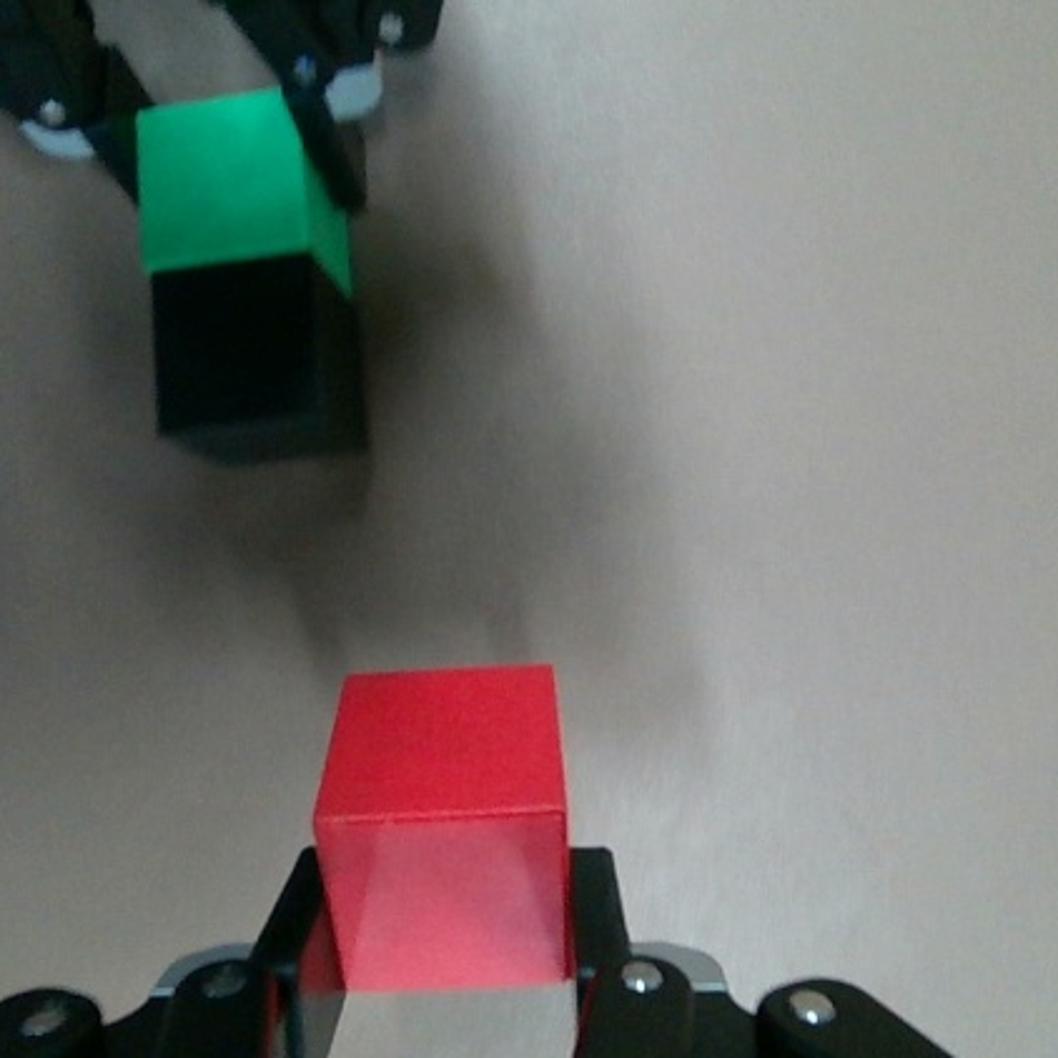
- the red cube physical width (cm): 3.3
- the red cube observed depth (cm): 12.7
